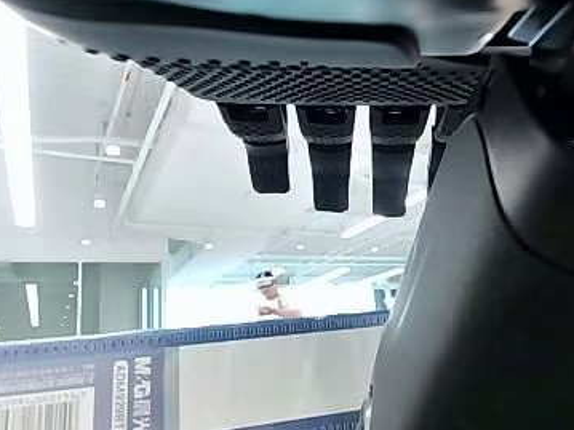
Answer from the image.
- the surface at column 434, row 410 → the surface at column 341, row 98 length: 5.8 cm
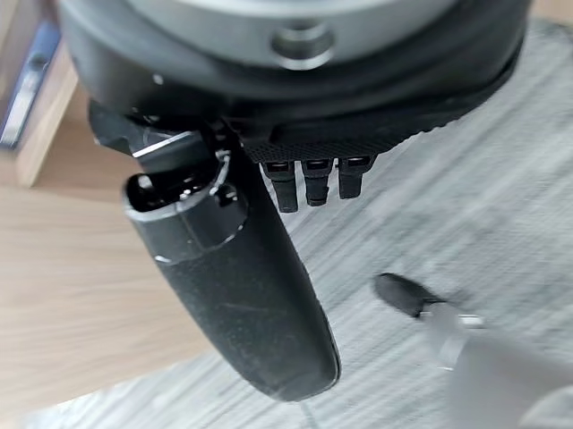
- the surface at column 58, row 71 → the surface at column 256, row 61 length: 57.3 cm
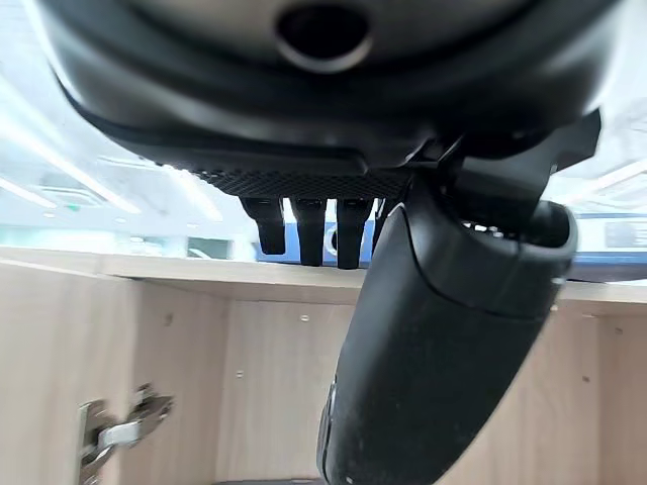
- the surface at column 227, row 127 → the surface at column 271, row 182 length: 3.0 cm
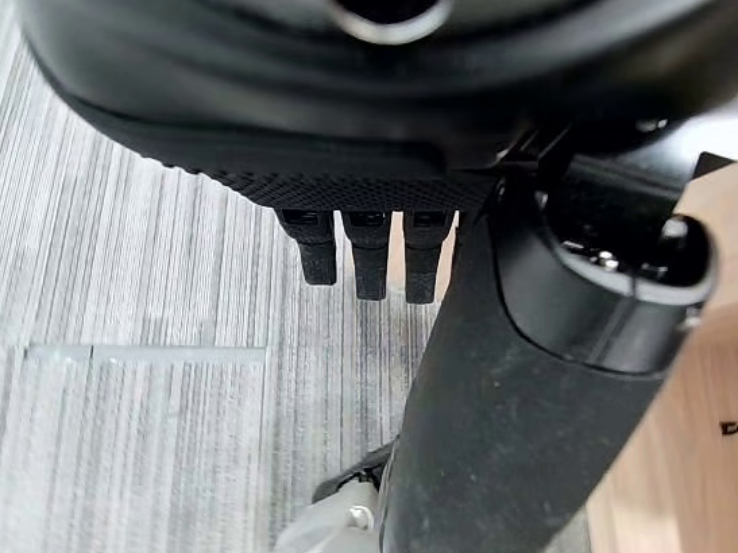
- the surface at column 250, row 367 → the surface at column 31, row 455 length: 28.1 cm
